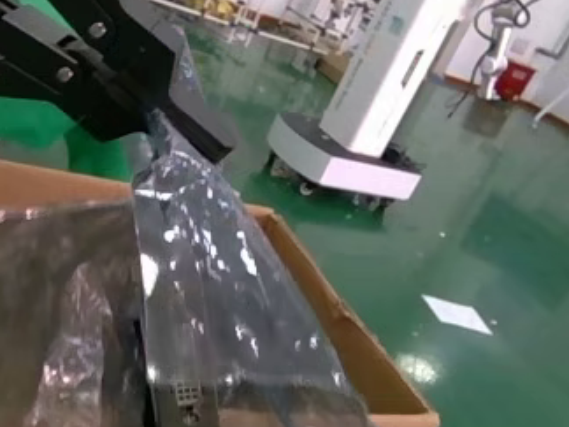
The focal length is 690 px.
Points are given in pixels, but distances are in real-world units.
Straight-line distance, pixel column 438, row 405 to pixel column 411, row 44: one hundred fifty-six centimetres.
The picture puts pixel column 339, row 108 at a depth of three hundred twenty-three centimetres.
Between pixel column 243, row 88 and pixel column 438, row 405, the one that comes first in depth is pixel column 438, row 405.
Pixel column 550, row 406 is at a depth of two hundred forty-eight centimetres.
Along the camera's viewing axis, pixel column 513, row 419 is two hundred thirty centimetres out.
